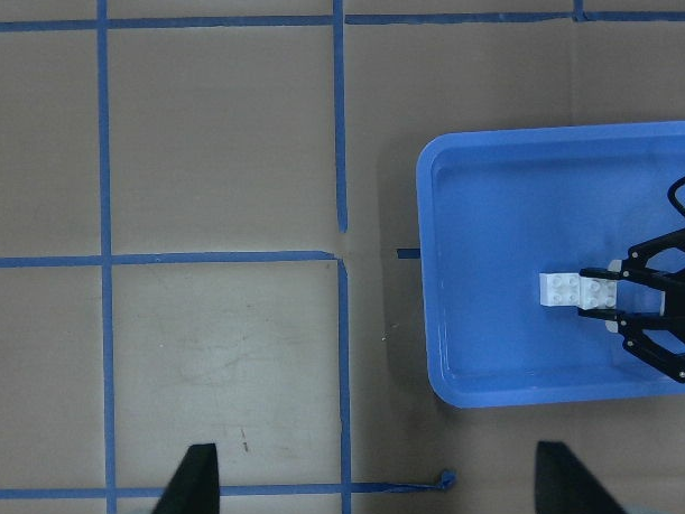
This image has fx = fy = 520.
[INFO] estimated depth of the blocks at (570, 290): 51.6 cm
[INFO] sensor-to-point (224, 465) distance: 52.8 cm
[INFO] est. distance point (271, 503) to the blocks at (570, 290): 36.9 cm
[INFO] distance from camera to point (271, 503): 52.8 cm
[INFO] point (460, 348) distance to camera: 53.1 cm
